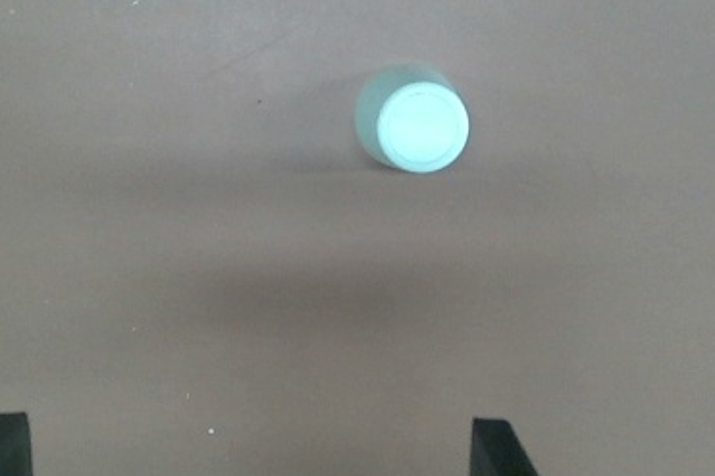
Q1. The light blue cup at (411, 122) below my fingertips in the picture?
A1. Nope

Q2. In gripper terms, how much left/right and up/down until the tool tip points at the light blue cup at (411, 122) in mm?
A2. 76 to the right, then 52 up

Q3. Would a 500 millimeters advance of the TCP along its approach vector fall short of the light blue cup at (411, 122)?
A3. Nope

